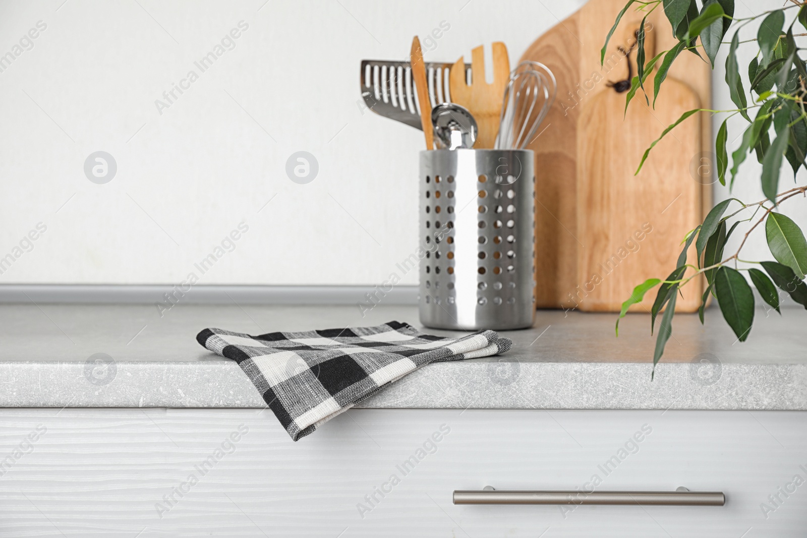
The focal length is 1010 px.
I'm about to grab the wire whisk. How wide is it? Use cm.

5.2 cm.

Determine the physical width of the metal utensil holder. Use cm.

10.7 cm.

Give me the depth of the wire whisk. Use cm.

110.6 cm.

